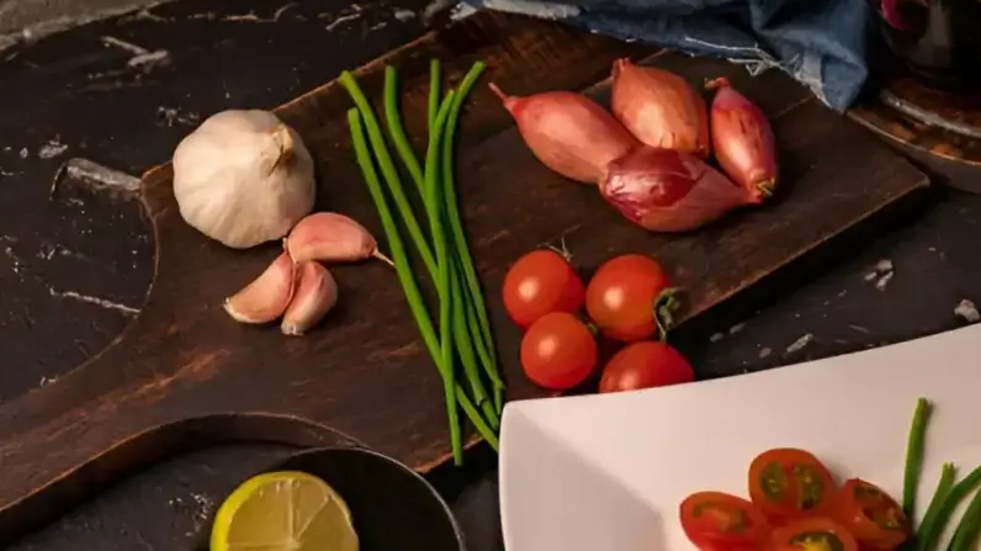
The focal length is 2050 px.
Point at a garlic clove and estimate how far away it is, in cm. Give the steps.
Pixel: (330, 240)
Edge pixels: (285, 238), (388, 258)
Size in pixels = √((388 - 285)² + (258 - 238)²) = 105 px
Actual size ≈ 3.8 cm
Depth = focal length × actual size / size in pixels = 2050 × 3.8 / 105 = 74.2 cm
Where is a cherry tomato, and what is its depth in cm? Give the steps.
Pixel: (645, 367)
Edge pixels: (600, 375), (687, 361)
Size in pixels = √((687 - 600)² + (375 - 361)²) = 88 px
Actual size ≈ 3.0 cm
Depth = focal length × actual size / size in pixels = 2050 × 3.0 / 88 = 69.9 cm
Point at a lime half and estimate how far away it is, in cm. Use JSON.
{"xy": [279, 539], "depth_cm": 64.6}
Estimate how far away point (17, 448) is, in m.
0.693
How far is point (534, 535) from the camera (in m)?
0.656
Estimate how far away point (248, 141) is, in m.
0.743
